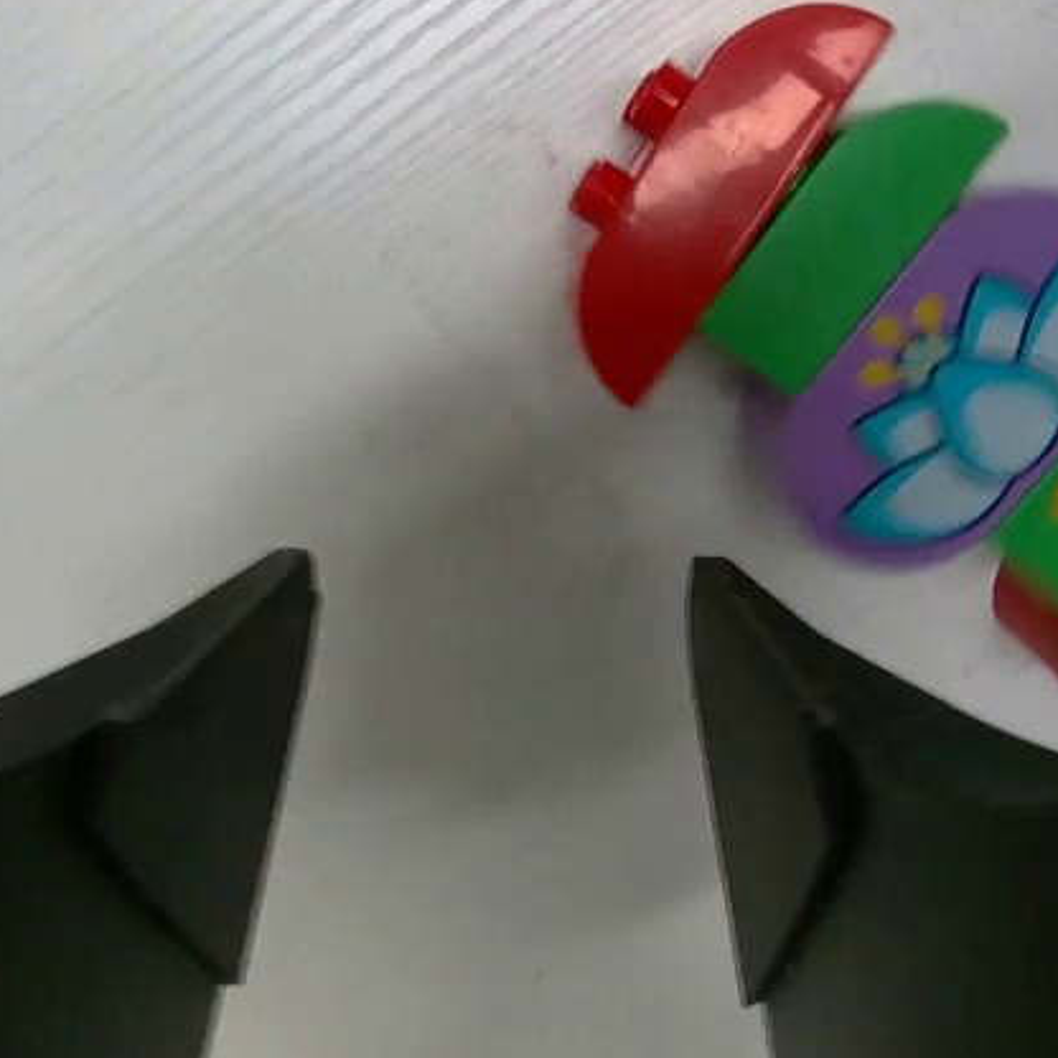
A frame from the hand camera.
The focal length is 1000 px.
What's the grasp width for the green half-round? 19 millimeters
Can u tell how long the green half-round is 44 millimeters
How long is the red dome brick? 54 millimeters
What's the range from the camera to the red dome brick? 138 millimeters
